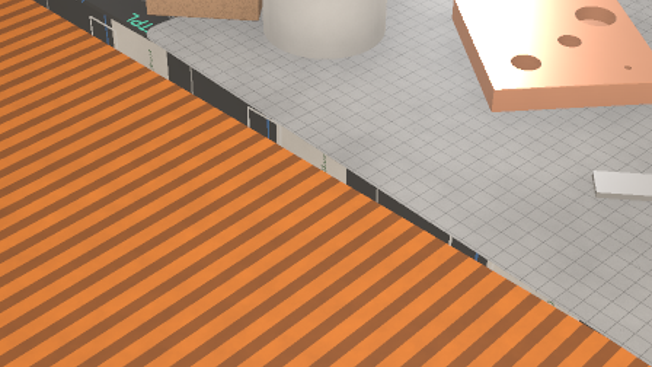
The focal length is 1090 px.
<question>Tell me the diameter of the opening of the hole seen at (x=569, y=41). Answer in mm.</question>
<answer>17</answer>
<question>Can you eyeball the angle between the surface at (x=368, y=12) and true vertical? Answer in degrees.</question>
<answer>0</answer>
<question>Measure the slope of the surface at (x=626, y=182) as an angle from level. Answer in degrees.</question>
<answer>0</answer>
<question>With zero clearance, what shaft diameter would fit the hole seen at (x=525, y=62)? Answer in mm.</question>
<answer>21</answer>
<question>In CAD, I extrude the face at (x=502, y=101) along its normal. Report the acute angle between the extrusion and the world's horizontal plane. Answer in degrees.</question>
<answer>0</answer>
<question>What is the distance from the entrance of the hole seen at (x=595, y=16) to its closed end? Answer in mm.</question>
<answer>12</answer>
